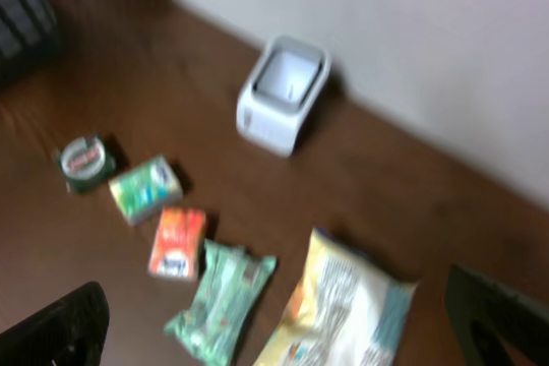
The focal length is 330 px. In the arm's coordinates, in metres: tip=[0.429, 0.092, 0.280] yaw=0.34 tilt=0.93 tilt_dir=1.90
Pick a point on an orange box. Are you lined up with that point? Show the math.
Orange box: pixel (182, 223)
Going straight down, the gripper lands at: (261, 346)
Gap right in the image ≈ -0.091 m
Gap up in the image ≈ 0.123 m
Image right, in the arm's axes = (cos(yaw), sin(yaw)) = (cos(0.34), sin(0.34)) = (0.943, 0.333)
Image up, in the arm's axes = (-sin(yaw), cos(yaw)) = (-0.333, 0.943)
Move = gap right · image right + gap up · image up = -0.091 · (0.943, 0.333) + 0.123 · (-0.333, 0.943) = (-0.127, 0.086) m
New position = tip + move = (0.429, 0.092) + (-0.127, 0.086) = (0.302, 0.178) m
Distance to move = √((-0.127)² + 0.086²) = 0.153 m
Lined up (within 0.02 m)? 0.153 ≥ 0.02, so no
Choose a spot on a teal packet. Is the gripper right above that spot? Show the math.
Teal packet: pixel (204, 326)
Going straight down, the gripper lands at: (261, 346)
Gap right in the image ≈ -0.057 m
Gap up in the image ≈ 0.017 m
Image right, in the arm's axes = (cos(yaw), sin(yaw)) = (cos(0.34), sin(0.34)) = (0.943, 0.333)
Image up, in the arm's axes = (-sin(yaw), cos(yaw)) = (-0.333, 0.943)
Move = gap right · image right + gap up · image up = -0.057 · (0.943, 0.333) + 0.017 · (-0.333, 0.943) = (-0.059, -0.003) m
New position = tip + move = (0.429, 0.092) + (-0.059, -0.003) = (0.370, 0.089) m
Distance to move = √((-0.059)² + (-0.003)²) = 0.059 m
Lined up (within 0.02 m)? 0.059 ≥ 0.02, so no
